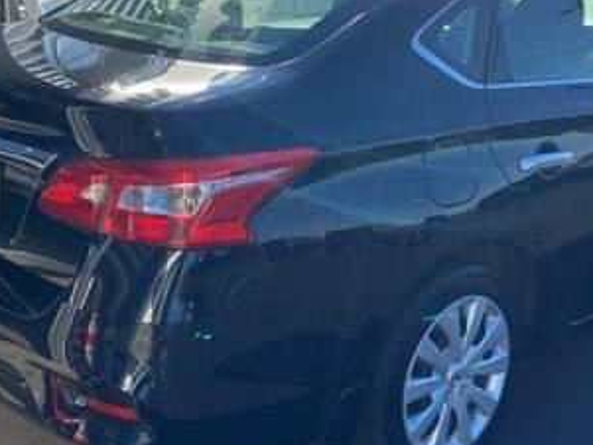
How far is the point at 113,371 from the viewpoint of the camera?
8.46ft

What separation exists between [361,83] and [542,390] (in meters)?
1.67

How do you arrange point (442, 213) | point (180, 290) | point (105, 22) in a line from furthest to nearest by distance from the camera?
point (105, 22) → point (442, 213) → point (180, 290)

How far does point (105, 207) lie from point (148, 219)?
12 centimetres

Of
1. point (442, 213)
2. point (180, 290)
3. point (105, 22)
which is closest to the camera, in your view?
point (180, 290)

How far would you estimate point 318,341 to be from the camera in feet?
9.22

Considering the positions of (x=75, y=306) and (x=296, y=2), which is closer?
(x=75, y=306)

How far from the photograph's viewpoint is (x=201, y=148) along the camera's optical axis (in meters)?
2.55

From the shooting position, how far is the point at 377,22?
9.87 ft

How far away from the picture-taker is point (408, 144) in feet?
9.60

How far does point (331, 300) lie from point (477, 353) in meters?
0.73

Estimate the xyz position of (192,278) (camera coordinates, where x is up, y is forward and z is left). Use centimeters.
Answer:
(-13, 255, 25)

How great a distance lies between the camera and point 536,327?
3552mm

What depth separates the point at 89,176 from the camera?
102 inches

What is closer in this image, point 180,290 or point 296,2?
point 180,290

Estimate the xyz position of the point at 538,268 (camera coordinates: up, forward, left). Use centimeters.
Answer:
(-15, 341, -80)

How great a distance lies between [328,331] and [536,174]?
3.05ft

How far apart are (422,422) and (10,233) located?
52.2 inches

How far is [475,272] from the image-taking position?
10.4 ft

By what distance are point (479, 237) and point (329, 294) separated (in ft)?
1.92

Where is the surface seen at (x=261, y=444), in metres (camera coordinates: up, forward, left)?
(-0.58, 2.82, 0.09)

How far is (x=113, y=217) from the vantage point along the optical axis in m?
2.56
